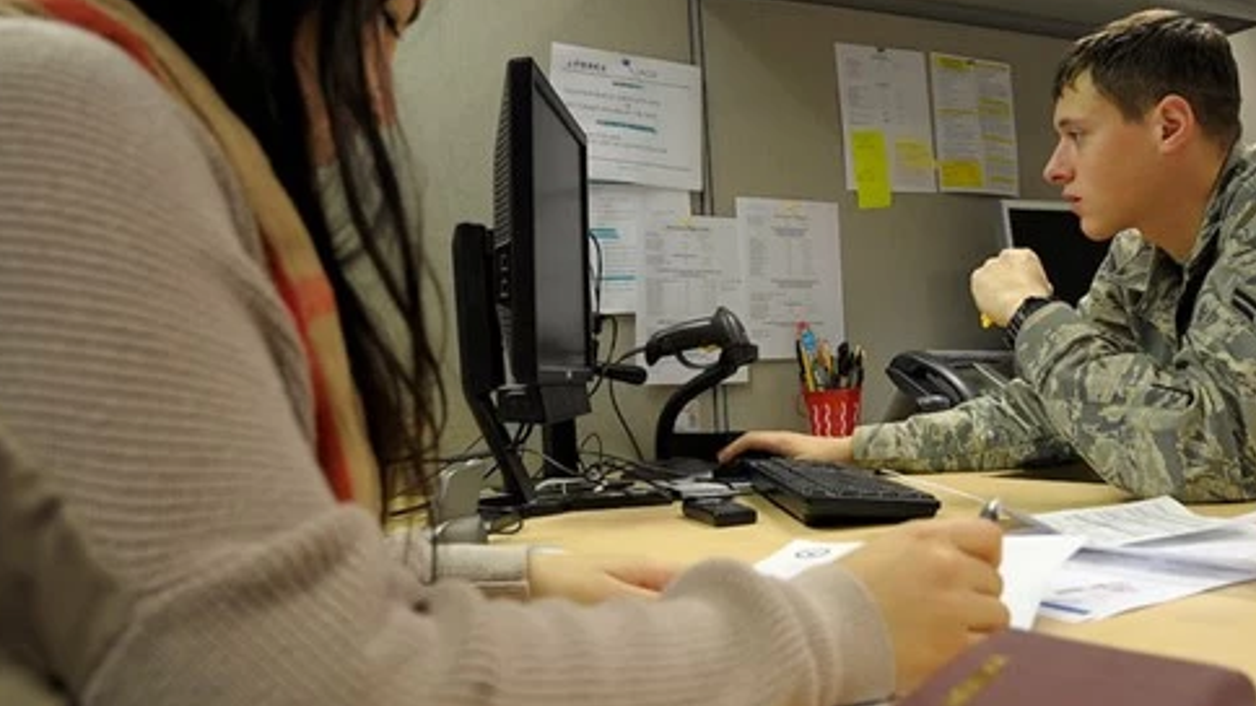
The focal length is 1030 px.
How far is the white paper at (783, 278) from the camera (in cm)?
167.5
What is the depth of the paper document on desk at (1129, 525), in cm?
84.0
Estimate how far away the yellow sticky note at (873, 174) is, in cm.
178.2
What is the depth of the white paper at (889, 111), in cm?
182.0
